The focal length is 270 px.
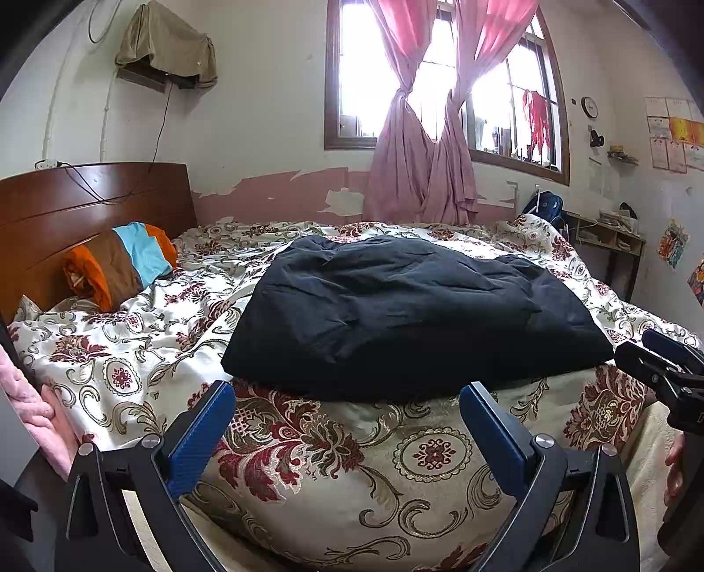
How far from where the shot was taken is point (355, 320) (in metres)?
0.30

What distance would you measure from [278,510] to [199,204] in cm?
175.8

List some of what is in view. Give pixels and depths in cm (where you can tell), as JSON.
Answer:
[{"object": "floral bed cover", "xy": [131, 352], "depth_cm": 34.9}, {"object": "large black padded garment", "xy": [408, 312], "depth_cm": 28.7}, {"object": "wooden headboard", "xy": [66, 211]}]

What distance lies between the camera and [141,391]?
0.30 metres

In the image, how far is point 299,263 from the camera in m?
0.38

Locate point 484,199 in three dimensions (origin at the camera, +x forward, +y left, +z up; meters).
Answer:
(1.441, -0.847, 0.667)

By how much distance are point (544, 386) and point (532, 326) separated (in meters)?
0.09

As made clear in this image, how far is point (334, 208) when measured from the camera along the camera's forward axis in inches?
59.19

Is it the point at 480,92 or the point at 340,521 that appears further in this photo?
the point at 480,92

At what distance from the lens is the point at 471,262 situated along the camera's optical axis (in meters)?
0.40

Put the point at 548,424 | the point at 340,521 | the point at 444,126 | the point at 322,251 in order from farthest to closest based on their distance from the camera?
the point at 444,126
the point at 322,251
the point at 548,424
the point at 340,521

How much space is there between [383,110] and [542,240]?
3.822 feet

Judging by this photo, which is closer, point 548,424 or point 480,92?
point 548,424

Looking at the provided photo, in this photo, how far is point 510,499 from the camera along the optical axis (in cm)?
20.0

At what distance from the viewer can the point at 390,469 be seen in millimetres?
241

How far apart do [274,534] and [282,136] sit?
1686 millimetres

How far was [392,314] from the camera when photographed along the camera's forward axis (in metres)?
0.29

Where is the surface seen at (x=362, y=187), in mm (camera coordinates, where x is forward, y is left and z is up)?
(1452, -84, 686)
